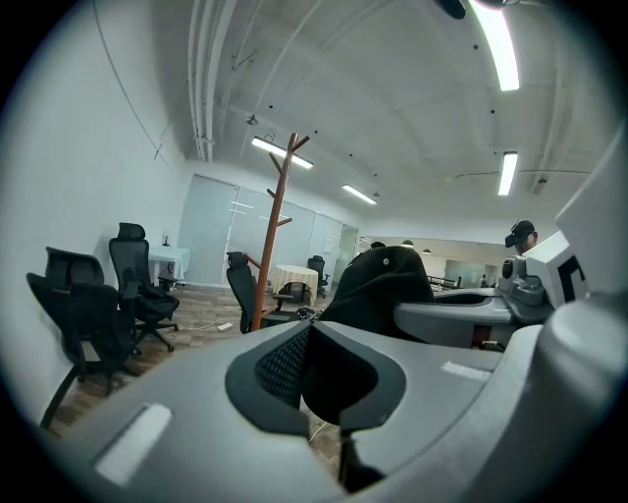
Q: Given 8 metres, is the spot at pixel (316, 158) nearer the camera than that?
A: yes
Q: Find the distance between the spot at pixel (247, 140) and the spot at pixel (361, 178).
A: 3.22 metres
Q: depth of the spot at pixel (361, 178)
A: 4.02 metres
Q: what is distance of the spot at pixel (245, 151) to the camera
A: 3.03 metres
